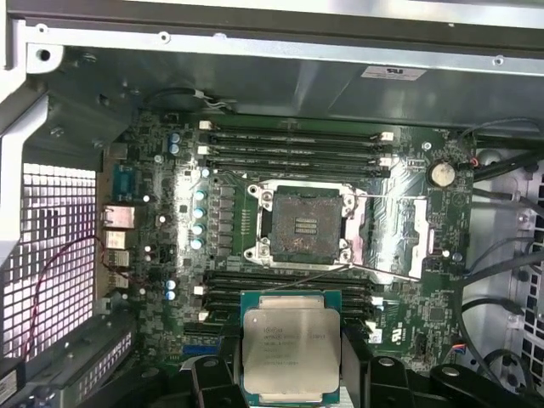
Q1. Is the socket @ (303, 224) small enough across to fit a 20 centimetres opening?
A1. Yes

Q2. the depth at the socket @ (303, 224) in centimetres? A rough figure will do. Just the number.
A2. 29

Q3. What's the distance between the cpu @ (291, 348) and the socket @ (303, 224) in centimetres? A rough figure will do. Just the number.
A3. 15

